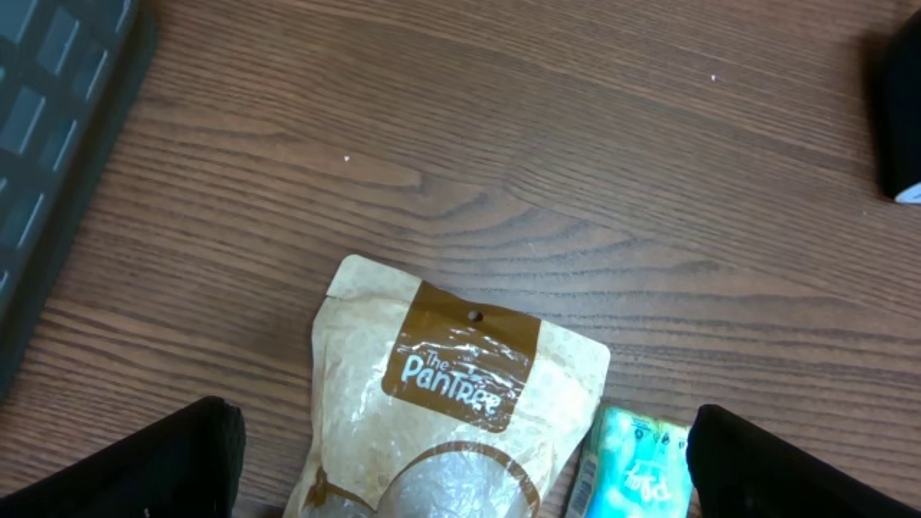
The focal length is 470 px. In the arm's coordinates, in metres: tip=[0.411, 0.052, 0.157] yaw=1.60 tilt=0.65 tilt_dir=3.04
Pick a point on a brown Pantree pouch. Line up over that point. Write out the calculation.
Brown Pantree pouch: at (458, 386)
Where the gripper would land: (431, 379)
Offset right in the picture ≈ 0.013 m
Offset up in the picture ≈ -0.003 m
Picture right, in the arm's axes = (cos(yaw), sin(yaw)) = (cos(1.60), sin(1.60)) = (-0.029, 1.000)
Picture up, in the arm's axes = (-sin(yaw), cos(yaw)) = (-1.000, -0.029)
Move = offset right × picture right + offset up × picture up = 0.013 × (-0.029, 1.000) + (-0.003) × (-1.000, -0.029) = (0.003, 0.013) m
New position = tip + move = (0.411, 0.052) + (0.003, 0.013) = (0.414, 0.065) m
Distance to move = √(0.003² + 0.013²) = 0.013 m
Already lined up (within 0.02 m)? 0.013 < 0.02, so yes
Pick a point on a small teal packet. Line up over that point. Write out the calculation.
Small teal packet: at (635, 484)
Where the gripper would land: (431, 379)
Offset right in the picture ≈ 0.102 m
Offset up in the picture ≈ -0.050 m
Picture right, in the arm's axes = (cos(yaw), sin(yaw)) = (cos(1.60), sin(1.60)) = (-0.029, 1.000)
Picture up, in the arm's axes = (-sin(yaw), cos(yaw)) = (-1.000, -0.029)
Move = offset right × picture right + offset up × picture up = 0.102 × (-0.029, 1.000) + (-0.050) × (-1.000, -0.029) = (0.047, 0.103) m
New position = tip + move = (0.411, 0.052) + (0.047, 0.103) = (0.458, 0.155) m
Distance to move = √(0.047² + 0.103²) = 0.113 m
Already lined up (within 0.02 m)? 0.113 ≥ 0.02, so no
